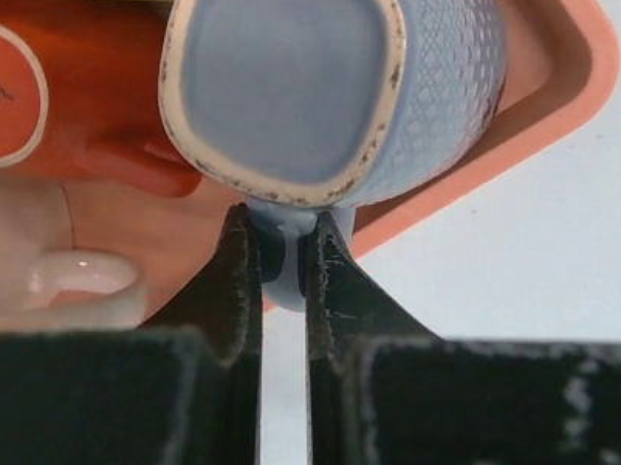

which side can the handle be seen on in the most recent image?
left
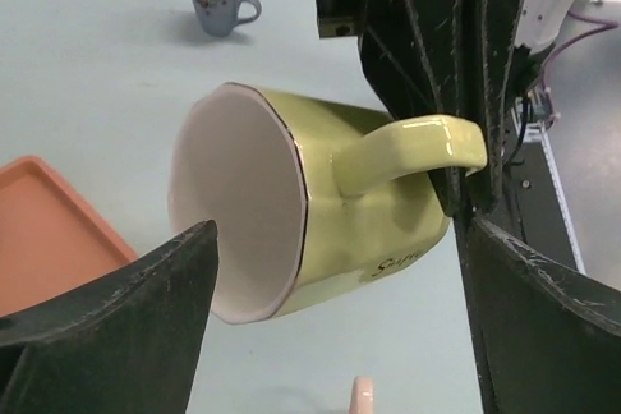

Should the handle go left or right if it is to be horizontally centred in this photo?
left
